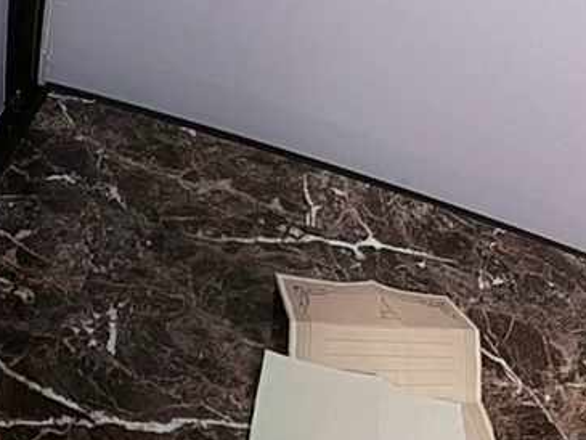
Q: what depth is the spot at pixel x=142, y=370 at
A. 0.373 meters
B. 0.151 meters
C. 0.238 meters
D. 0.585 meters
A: A
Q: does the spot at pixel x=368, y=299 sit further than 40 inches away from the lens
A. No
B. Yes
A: A
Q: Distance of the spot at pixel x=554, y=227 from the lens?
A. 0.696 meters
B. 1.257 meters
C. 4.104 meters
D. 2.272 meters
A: A
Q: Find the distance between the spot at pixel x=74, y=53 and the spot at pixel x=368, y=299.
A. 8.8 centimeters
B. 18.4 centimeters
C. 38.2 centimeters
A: C
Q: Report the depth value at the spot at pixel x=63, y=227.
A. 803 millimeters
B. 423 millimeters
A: B
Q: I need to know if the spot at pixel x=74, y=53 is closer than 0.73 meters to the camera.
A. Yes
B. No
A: A
